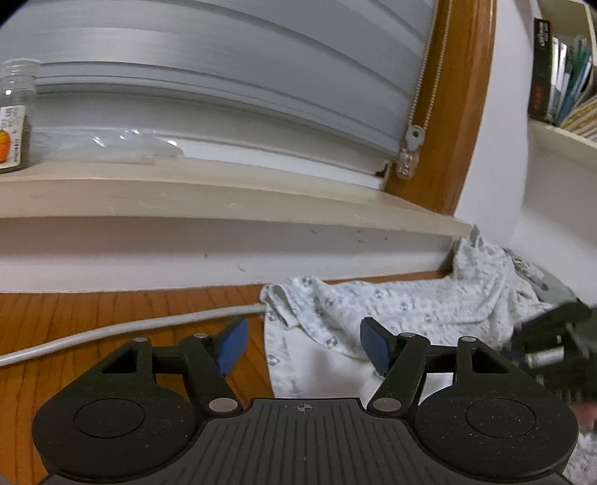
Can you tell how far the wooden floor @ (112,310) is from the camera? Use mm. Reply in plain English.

The camera's distance to the wooden floor @ (112,310) comes out to 195 mm.

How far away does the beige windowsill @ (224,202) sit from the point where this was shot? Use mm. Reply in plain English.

The distance from the camera to the beige windowsill @ (224,202) is 196 mm.

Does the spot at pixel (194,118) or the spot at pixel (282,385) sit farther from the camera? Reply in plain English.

In this photo, of the spot at pixel (194,118) and the spot at pixel (282,385), the more distant one is the spot at pixel (194,118).

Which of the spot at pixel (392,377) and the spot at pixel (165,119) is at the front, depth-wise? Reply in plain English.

Between the spot at pixel (392,377) and the spot at pixel (165,119), the lens is nearest to the spot at pixel (392,377).

